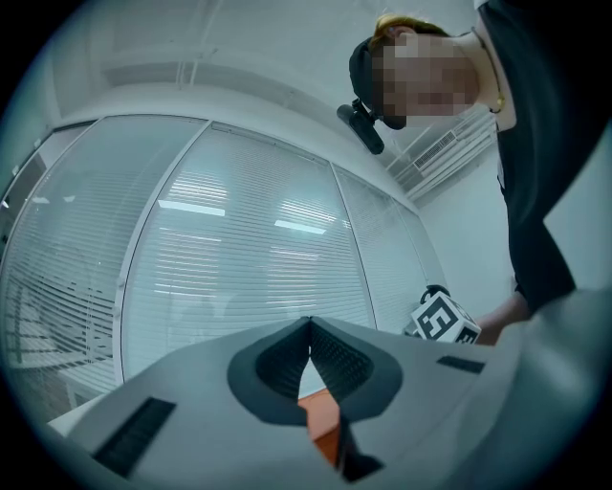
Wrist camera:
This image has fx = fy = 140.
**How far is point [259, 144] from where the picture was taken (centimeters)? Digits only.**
94.8

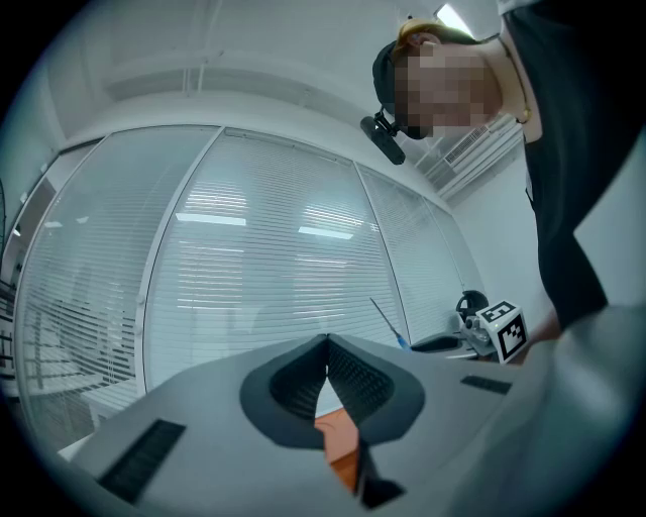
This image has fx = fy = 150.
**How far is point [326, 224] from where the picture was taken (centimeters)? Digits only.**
79.6

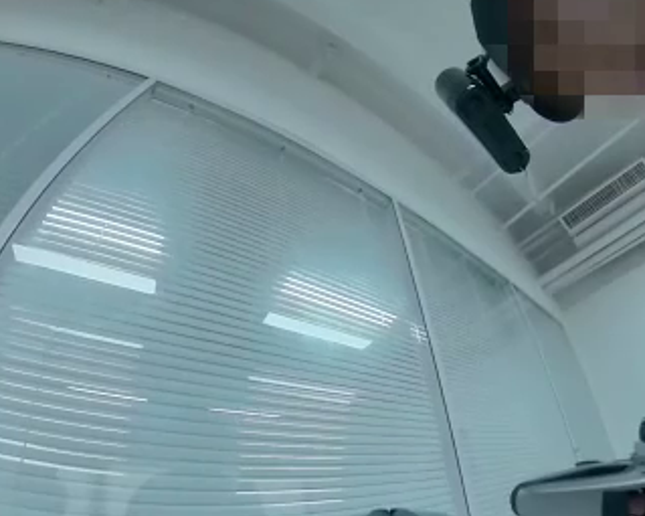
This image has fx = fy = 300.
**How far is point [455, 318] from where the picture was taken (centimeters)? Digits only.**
115.4

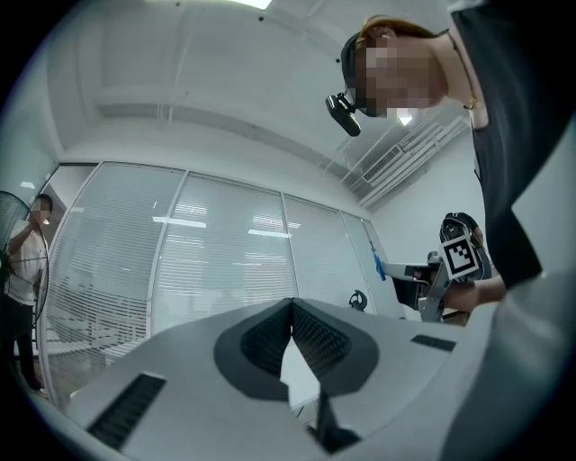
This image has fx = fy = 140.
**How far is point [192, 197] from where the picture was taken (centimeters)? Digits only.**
106.7

